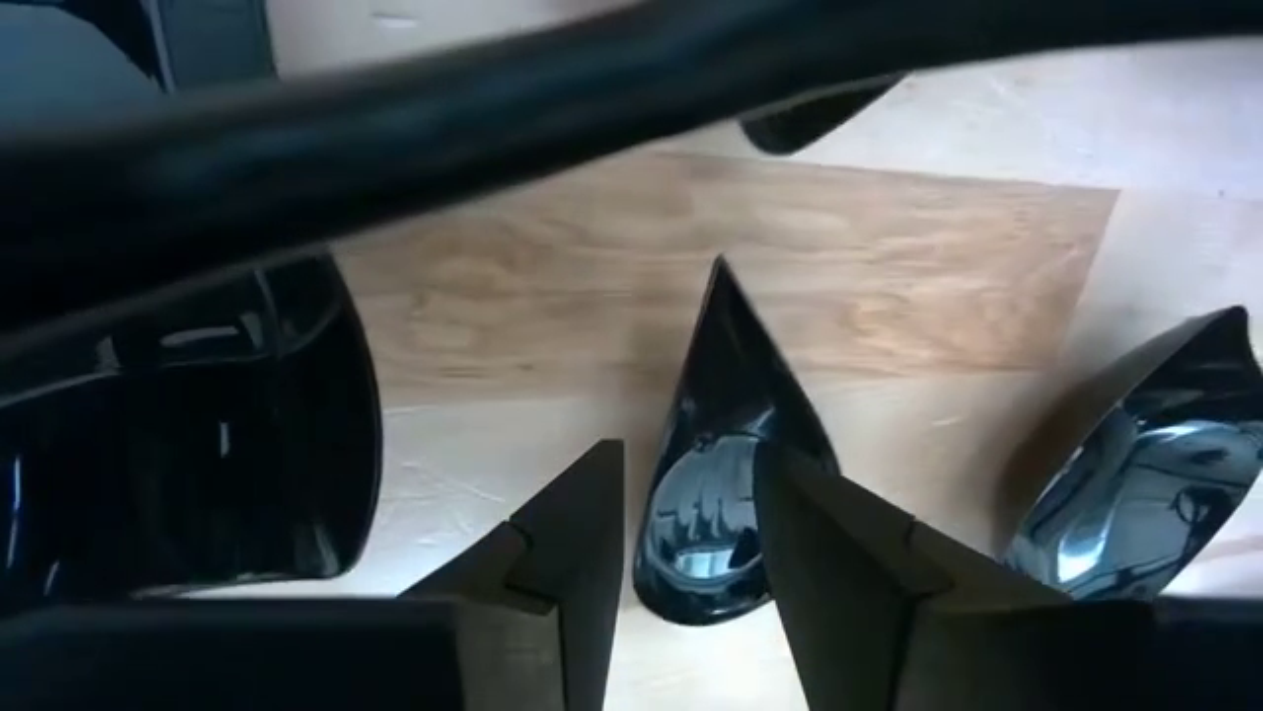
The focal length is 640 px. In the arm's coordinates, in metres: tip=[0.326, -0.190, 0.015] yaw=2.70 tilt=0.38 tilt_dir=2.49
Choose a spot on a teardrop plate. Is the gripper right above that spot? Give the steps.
Teardrop plate: at (715, 484)
Where the gripper would land: (666, 440)
Gap right in the picture ≈ 0.011 m
Gap up in the picture ≈ -0.011 m
Picture right, in the arm's axes = (cos(yaw), sin(yaw)) = (cos(2.70), sin(2.70)) = (-0.904, 0.427)
Picture up, in the arm's axes = (-sin(yaw), cos(yaw)) = (-0.427, -0.904)
Move = gap right * picture right + gap up * picture up = 0.011 * (-0.904, 0.427) + (-0.011) * (-0.427, -0.904) = (-0.005, 0.015) m
Target = tip + move = (0.326, -0.190) + (-0.005, 0.015) = (0.321, -0.175) m
Distance to move = sqrt((-0.005)^2 + 0.015^2) = 0.016 m
Lined up (within 0.02 m)? 0.016 < 0.02, so yes
